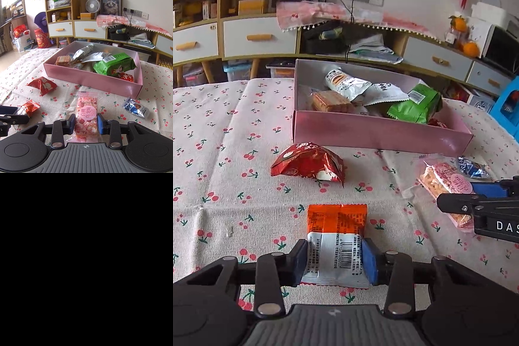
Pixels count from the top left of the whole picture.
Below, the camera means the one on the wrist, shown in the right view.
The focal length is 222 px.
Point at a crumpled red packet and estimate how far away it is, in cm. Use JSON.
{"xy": [308, 166], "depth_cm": 20.3}
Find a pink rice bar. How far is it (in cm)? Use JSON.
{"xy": [443, 181], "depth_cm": 19.8}
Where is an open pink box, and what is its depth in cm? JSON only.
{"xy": [377, 133], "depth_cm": 24.7}
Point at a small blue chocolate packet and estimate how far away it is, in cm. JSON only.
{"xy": [471, 167], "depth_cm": 26.1}
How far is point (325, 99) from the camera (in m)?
0.236
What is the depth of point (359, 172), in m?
0.231
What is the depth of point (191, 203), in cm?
17.9
